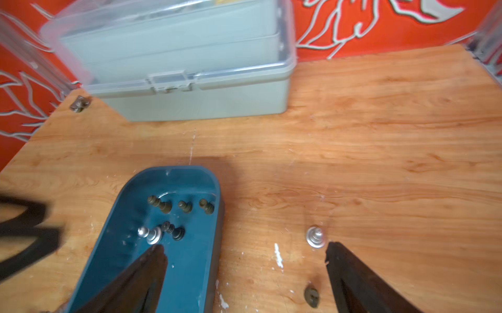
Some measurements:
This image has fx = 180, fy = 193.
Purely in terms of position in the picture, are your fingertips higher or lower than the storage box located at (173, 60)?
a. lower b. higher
a.
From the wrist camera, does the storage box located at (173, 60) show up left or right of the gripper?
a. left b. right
a.
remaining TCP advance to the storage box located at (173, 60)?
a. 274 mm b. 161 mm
a.
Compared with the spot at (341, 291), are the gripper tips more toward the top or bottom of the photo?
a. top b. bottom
a.
